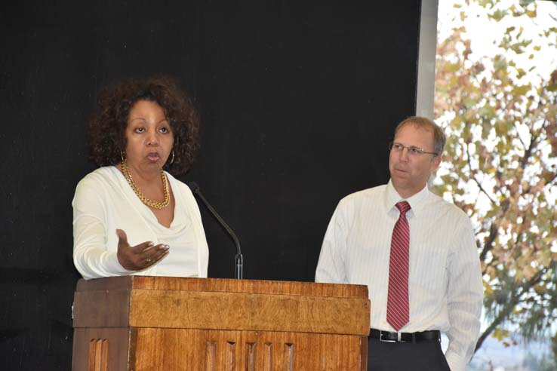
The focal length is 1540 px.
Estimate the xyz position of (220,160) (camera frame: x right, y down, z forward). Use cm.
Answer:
(-27, -12, 714)

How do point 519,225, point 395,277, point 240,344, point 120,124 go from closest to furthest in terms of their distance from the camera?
1. point 240,344
2. point 120,124
3. point 395,277
4. point 519,225

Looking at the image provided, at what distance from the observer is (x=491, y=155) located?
358 inches

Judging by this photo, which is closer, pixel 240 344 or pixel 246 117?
pixel 240 344

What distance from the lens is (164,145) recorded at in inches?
215

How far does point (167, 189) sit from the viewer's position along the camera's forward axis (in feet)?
18.0

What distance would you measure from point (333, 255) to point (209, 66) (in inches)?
42.5

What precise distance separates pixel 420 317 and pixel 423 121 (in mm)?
1017

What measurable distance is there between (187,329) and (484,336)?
5.40 metres

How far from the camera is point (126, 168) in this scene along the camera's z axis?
5366 millimetres

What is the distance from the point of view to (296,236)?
24.3ft

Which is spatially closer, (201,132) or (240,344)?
(240,344)

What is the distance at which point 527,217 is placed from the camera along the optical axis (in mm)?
9103

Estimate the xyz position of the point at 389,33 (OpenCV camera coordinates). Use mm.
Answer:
(561, -772, 7822)

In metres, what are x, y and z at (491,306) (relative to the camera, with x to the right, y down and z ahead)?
(1.23, 0.70, 8.87)

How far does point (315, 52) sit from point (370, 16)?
0.41 metres

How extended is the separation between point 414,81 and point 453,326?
1676 mm

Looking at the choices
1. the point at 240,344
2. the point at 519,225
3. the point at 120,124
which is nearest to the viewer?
the point at 240,344

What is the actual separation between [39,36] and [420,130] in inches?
68.2

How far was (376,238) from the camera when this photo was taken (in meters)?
6.74

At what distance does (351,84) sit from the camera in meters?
7.68

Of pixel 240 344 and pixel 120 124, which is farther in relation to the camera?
pixel 120 124

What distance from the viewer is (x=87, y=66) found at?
6.70m
